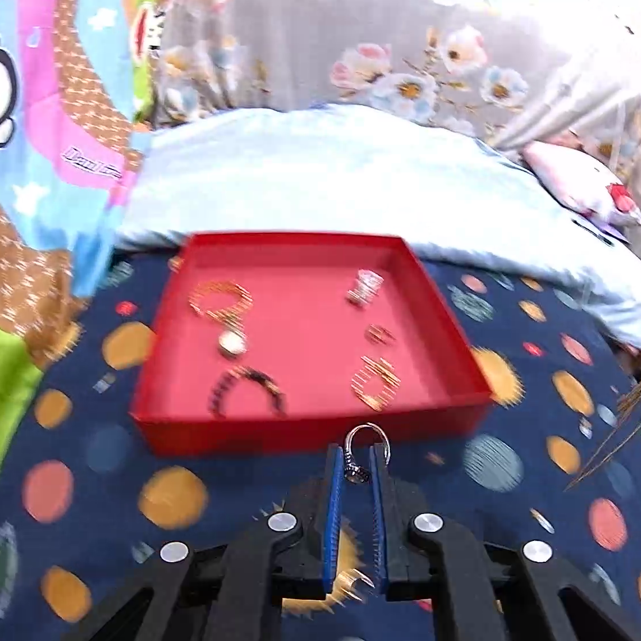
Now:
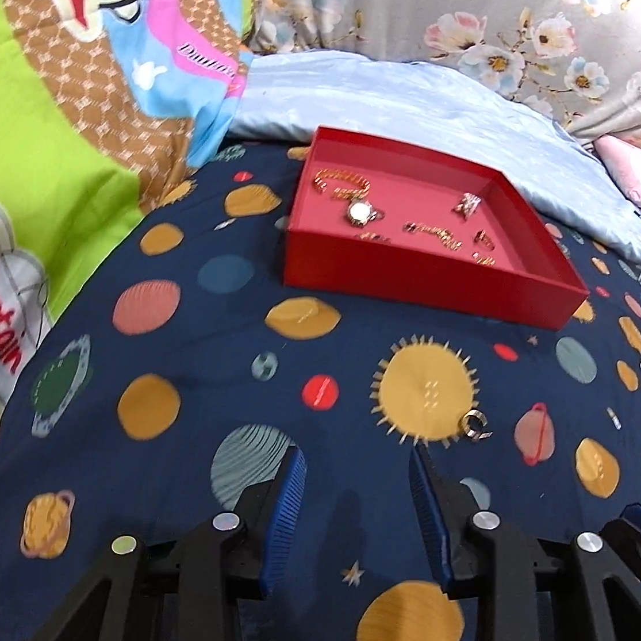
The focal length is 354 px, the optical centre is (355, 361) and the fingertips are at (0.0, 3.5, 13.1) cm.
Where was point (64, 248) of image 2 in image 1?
out of view
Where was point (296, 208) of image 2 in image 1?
[153, 373]
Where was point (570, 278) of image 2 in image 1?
[475, 379]
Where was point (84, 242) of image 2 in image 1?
out of view
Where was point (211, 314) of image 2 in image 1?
[96, 499]
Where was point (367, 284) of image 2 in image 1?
[229, 449]
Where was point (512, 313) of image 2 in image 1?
[402, 437]
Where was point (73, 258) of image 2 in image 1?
out of view
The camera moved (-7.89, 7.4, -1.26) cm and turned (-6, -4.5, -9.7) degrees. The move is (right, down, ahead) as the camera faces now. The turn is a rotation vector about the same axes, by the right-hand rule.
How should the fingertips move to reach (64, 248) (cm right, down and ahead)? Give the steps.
In image 1: out of view, so can't triangulate
Depth by eye ≈ 18.4 cm
Right of the camera ≈ -21.3 cm
Down from the camera ≈ -8.3 cm
From the fingertips = (right, down, depth) − fingertips = (-21.3, -8.3, 18.4) − (0.0, 3.5, 13.1) = (-21.3, -11.8, 5.3) cm
Is that point where the fingertips would close? no
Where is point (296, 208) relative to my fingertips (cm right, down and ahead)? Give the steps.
In image 1: (153, 373)
Lens distortion: too large to triangulate
Depth by eye ≈ 21.7 cm
Right of the camera ≈ -3.9 cm
Down from the camera ≈ -10.1 cm
From the fingertips = (right, down, depth) − fingertips = (-3.9, -10.1, 21.7) − (0.0, 3.5, 13.1) = (-3.9, -13.6, 8.6) cm
Is that point where the fingertips would close? no
